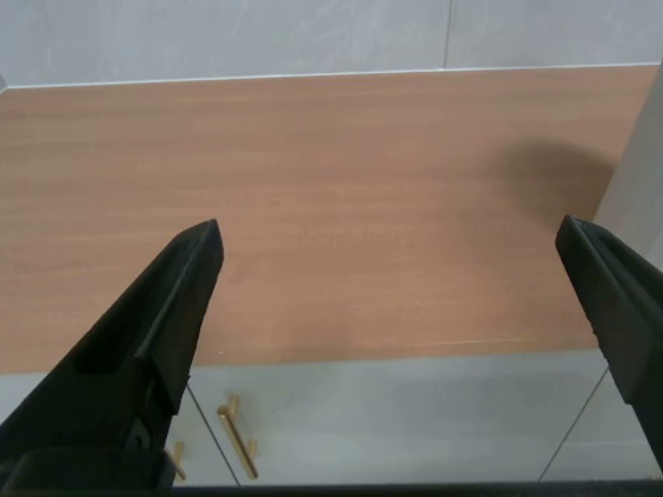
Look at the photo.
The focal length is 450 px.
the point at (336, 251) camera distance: 435 mm
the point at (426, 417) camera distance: 436 mm
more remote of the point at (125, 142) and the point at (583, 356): the point at (125, 142)
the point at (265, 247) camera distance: 444 mm
